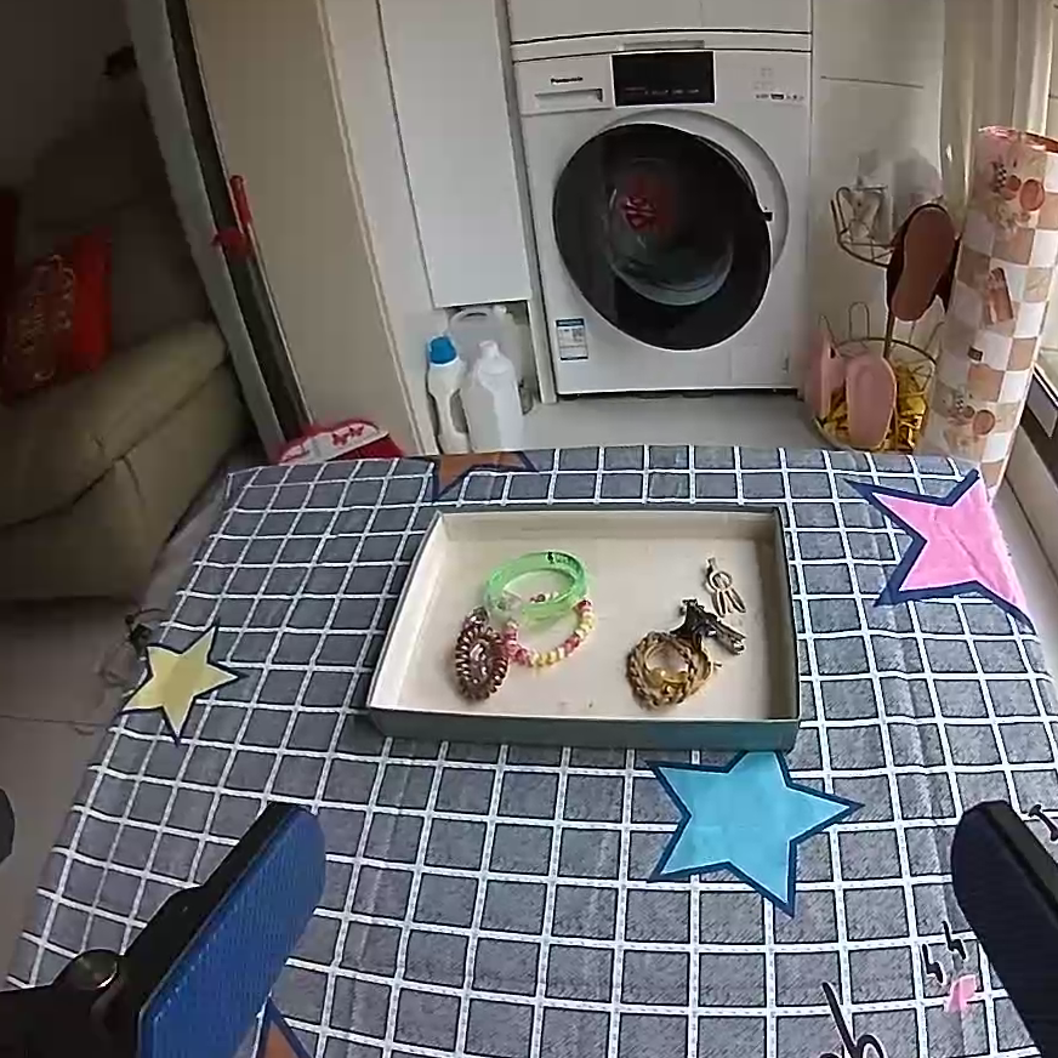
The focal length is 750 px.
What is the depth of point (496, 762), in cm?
48.4
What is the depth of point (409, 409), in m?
1.469
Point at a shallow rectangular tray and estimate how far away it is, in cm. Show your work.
Pixel: (644, 561)
Edge pixels: (390, 627), (794, 627)
Apparent size = 794 - 390 = 404 px
Physical size ≈ 30.3 cm
Distance from the camera = focal length * physical size / apparent size = 750 * 30.3 / 404 = 56.2 cm
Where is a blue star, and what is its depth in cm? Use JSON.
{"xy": [746, 818], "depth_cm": 44.6}
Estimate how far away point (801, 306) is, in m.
1.544
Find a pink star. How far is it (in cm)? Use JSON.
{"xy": [955, 555], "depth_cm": 59.2}
